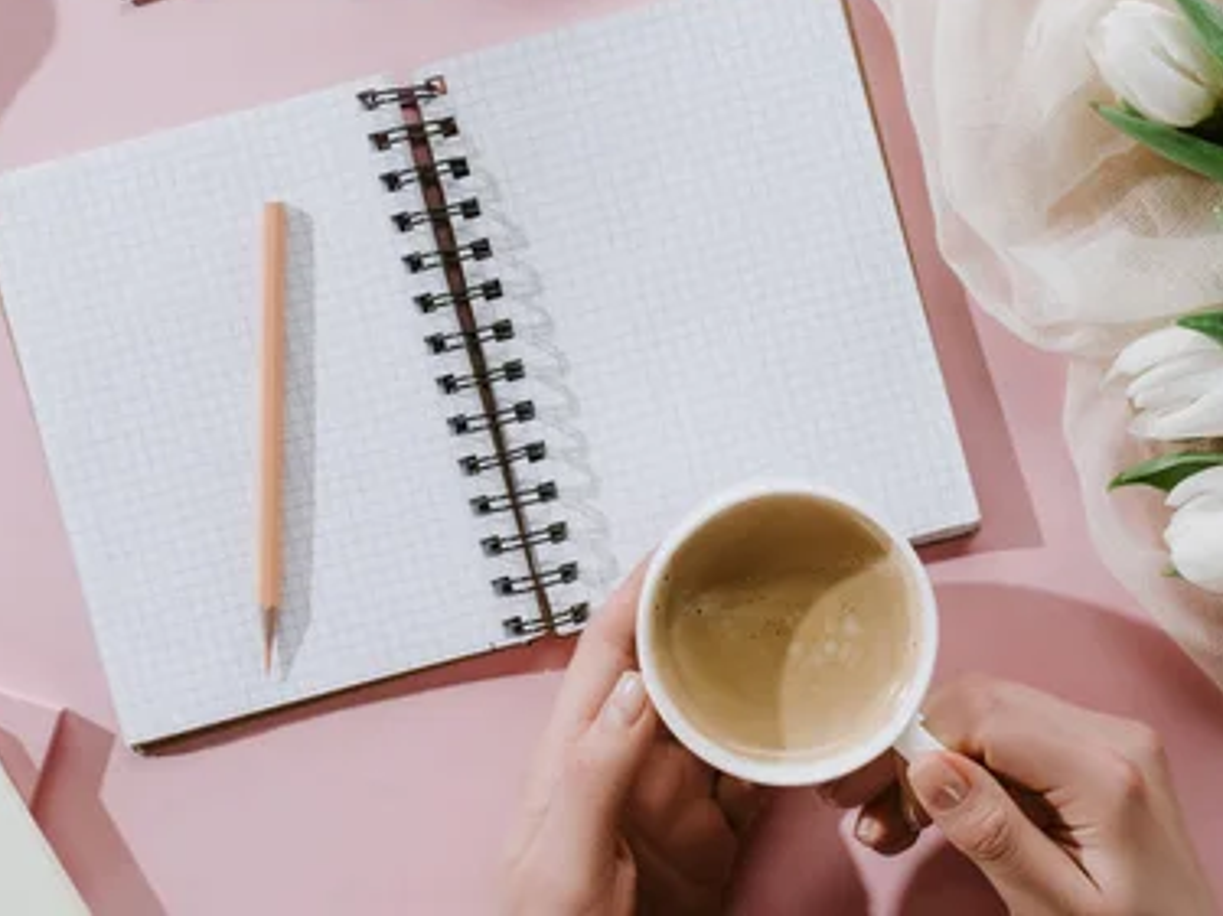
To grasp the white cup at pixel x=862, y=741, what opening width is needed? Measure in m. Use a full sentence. The physical width of the white cup at pixel x=862, y=741 comes out to 0.092 m.
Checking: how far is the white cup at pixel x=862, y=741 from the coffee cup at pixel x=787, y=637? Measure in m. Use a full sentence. Measured point to point, the white cup at pixel x=862, y=741 and the coffee cup at pixel x=787, y=637 are 0.046 m apart.
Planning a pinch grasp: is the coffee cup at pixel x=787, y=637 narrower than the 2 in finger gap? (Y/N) N.
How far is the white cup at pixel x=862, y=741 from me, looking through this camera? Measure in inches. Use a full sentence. The camera sees the white cup at pixel x=862, y=741 at a depth of 35.2 in.
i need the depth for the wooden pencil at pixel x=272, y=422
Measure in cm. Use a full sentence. In camera coordinates, the wooden pencil at pixel x=272, y=422 has a depth of 98.3 cm.
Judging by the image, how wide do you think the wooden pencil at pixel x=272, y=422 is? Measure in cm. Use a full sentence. A grasp on the wooden pencil at pixel x=272, y=422 requires a jaw opening of about 0.8 cm.
